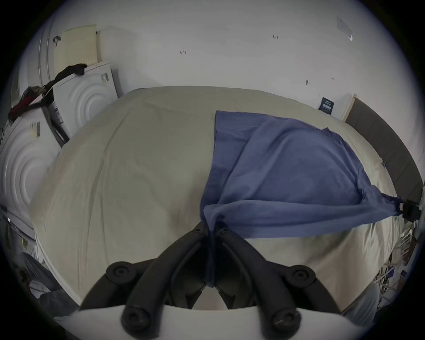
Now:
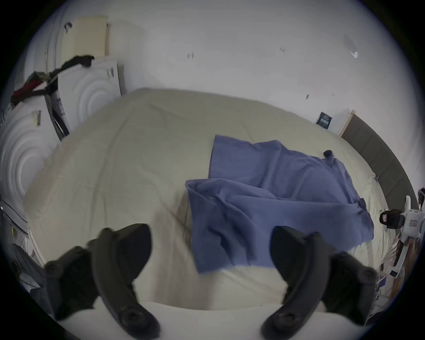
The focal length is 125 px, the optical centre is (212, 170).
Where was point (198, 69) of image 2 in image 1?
[192, 64]
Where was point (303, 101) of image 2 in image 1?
[303, 87]
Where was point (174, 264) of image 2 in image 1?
hidden
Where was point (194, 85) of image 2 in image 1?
[190, 81]
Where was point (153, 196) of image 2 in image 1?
[148, 191]
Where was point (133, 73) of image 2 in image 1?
[128, 75]
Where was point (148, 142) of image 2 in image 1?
[143, 139]
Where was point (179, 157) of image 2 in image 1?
[174, 151]
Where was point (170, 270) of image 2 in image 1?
hidden
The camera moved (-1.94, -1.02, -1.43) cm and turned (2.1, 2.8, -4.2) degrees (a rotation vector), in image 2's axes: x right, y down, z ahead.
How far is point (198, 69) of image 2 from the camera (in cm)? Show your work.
In image 1: (192, 64)
Lens distortion: too large to triangulate
Estimated depth ~ 72.6 cm
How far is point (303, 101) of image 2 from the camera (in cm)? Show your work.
In image 1: (303, 87)
Lens distortion: too large to triangulate
Estimated depth ~ 77.2 cm
